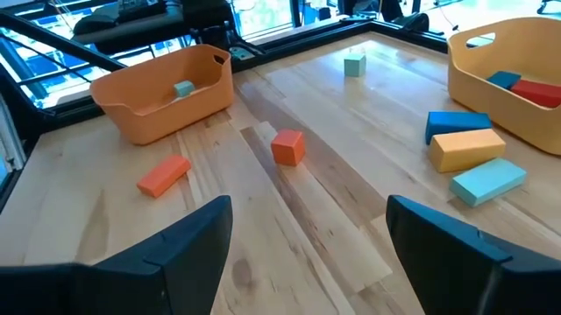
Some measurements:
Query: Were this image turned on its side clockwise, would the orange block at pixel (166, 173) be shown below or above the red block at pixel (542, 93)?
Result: Above
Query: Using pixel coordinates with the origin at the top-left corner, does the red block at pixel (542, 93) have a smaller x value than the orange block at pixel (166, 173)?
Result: No
